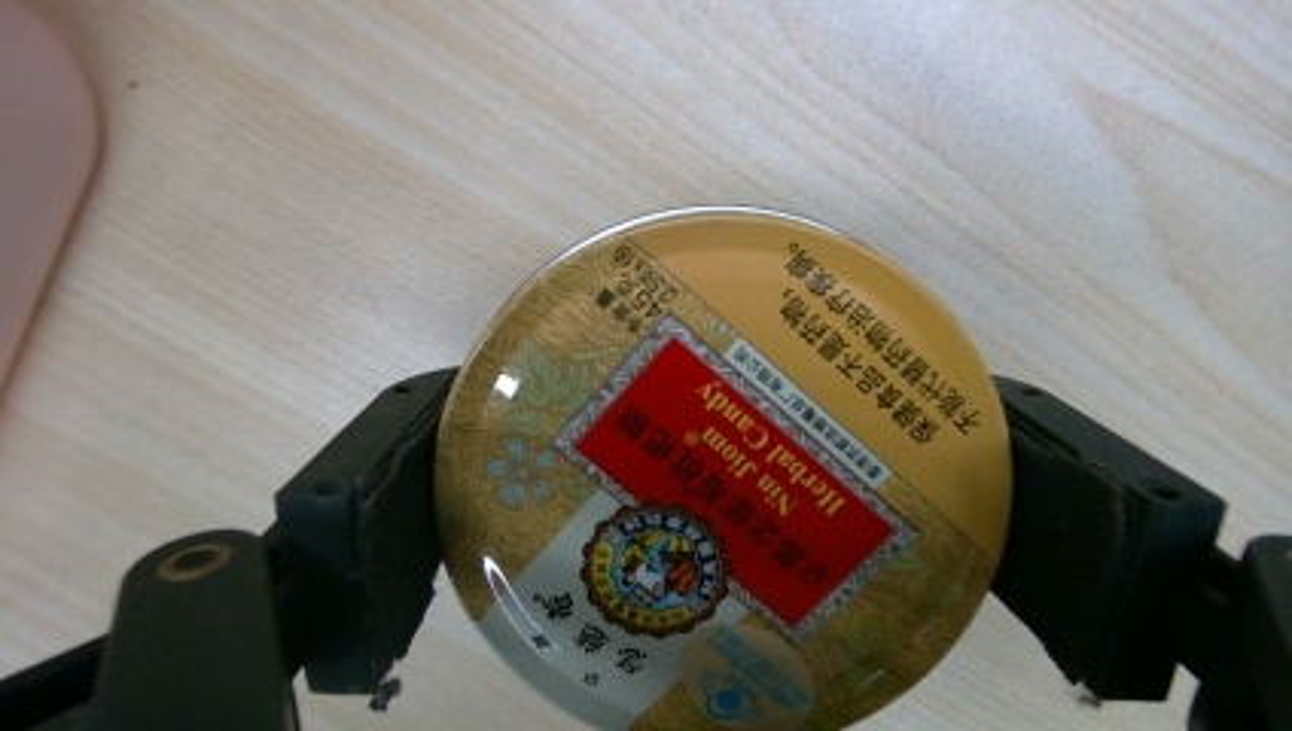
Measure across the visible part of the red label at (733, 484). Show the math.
Actual size ≈ 3.0 cm
Endpoints: (624, 391), (842, 577)
Size in the image = √((842 - 624)² + (577 - 391)²) = 287 px
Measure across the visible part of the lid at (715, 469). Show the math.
Actual size ≈ 6.0 cm
Endpoints: (437, 469), (1007, 469)
Size in the image = 1007 - 437 = 570 px
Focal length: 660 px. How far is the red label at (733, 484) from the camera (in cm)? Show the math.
Depth = focal length × actual size / size in the image = 660 × 3.0 / 287 = 6.9 cm
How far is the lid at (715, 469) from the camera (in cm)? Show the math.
Depth = focal length × actual size / size in the image = 660 × 6.0 / 570 = 6.9 cm
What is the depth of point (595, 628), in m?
0.070
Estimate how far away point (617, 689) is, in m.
0.071
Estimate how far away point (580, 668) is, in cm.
7.1
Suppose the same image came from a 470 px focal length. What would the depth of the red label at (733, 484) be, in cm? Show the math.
Depth = focal length × actual size / size in the image = 470 × 3.0 / 287 = 4.9 cm
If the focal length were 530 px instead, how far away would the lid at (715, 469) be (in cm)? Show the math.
Depth = focal length × actual size / size in the image = 530 × 6.0 / 570 = 5.6 cm
